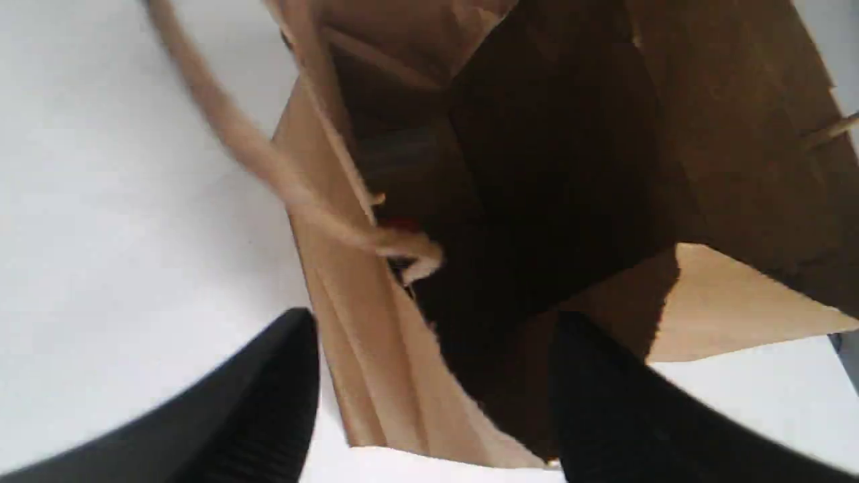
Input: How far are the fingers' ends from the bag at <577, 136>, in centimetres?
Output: around 23.9 cm
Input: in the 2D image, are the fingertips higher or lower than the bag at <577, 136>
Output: lower
